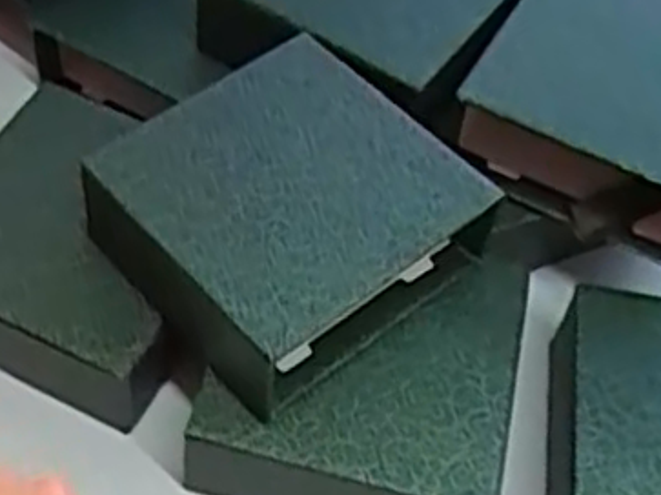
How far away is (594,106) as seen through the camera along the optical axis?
0.360 metres

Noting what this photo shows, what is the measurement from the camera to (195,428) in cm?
31.8

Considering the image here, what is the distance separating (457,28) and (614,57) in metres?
0.052

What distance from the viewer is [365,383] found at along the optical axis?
33.4 cm

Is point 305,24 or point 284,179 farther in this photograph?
point 305,24

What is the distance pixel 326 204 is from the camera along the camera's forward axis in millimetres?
325

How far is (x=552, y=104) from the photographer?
360 mm

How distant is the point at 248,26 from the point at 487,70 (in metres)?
0.083

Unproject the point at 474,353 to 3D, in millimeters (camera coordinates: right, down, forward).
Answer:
(43, 32, 343)

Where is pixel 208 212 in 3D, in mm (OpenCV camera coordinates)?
(-35, -10, 318)

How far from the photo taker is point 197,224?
315 mm

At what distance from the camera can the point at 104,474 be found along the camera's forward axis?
0.348m

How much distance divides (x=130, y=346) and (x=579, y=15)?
190 millimetres

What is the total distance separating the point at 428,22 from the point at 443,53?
13 mm

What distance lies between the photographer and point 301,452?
1.046 feet

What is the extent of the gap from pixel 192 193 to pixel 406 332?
0.079 meters

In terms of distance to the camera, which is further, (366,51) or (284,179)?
(366,51)

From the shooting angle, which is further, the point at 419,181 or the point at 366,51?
the point at 366,51

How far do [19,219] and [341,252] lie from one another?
0.115 metres

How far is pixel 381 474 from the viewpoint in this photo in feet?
1.042

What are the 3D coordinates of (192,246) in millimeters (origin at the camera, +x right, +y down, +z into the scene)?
(-39, 0, 311)
